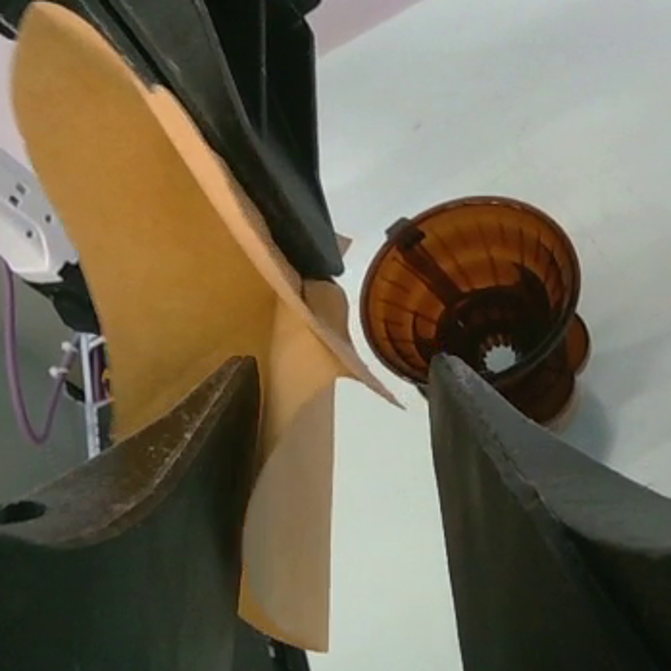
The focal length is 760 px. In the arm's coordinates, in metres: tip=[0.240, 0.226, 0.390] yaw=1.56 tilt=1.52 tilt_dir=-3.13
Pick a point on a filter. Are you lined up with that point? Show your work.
Filter: at (470, 279)
Where the gripper would land if it went straight down: (342, 370)
Offset right in the picture ≈ -0.008 m (measured in the arm's xy plane; from this camera angle, the point appears right of the landing spot)
Offset up in the picture ≈ 0.167 m
Picture right, in the arm's axes = (cos(yaw), sin(yaw)) = (cos(1.56), sin(1.56)) = (0.011, 1.000)
Picture up, in the arm's axes = (-sin(yaw), cos(yaw)) = (-1.000, 0.011)
Move = offset right × picture right + offset up × picture up = -0.008 × (0.011, 1.000) + 0.167 × (-1.000, 0.011) = (-0.167, -0.006) m
Target = tip + move = (0.240, 0.226) + (-0.167, -0.006) = (0.073, 0.220) m
Distance to move = √((-0.167)² + (-0.006)²) = 0.167 m
Lined up (within 0.02 m)? 0.167 ≥ 0.02, so no
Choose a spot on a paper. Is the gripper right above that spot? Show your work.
Paper: at (193, 285)
Where the gripper would land if it went straight down: (342, 370)
Offset right in the picture ≈ -0.024 m
Offset up in the picture ≈ 0.014 m
Picture right, in the arm's axes = (cos(yaw), sin(yaw)) = (cos(1.56), sin(1.56)) = (0.011, 1.000)
Picture up, in the arm's axes = (-sin(yaw), cos(yaw)) = (-1.000, 0.011)
Move = offset right × picture right + offset up × picture up = -0.024 × (0.011, 1.000) + 0.014 × (-1.000, 0.011) = (-0.014, -0.024) m
Target = tip + move = (0.240, 0.226) + (-0.014, -0.024) = (0.226, 0.202) m
Distance to move = √((-0.014)² + (-0.024)²) = 0.028 m
Lined up (within 0.02 m)? 0.028 ≥ 0.02, so no
